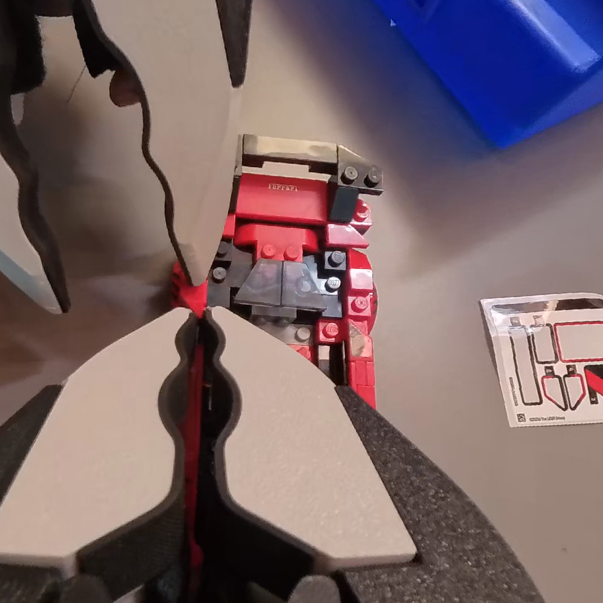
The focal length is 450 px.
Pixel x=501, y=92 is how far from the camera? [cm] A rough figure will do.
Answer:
It's 20 cm away.
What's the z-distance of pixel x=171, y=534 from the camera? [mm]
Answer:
Around 67 mm.
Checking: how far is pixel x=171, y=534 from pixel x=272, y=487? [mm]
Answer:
It comes to 18 mm.
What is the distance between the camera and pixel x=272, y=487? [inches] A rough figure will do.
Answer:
That's 3 in.
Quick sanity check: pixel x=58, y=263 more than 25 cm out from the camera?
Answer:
No
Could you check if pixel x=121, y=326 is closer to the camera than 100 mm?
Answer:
No
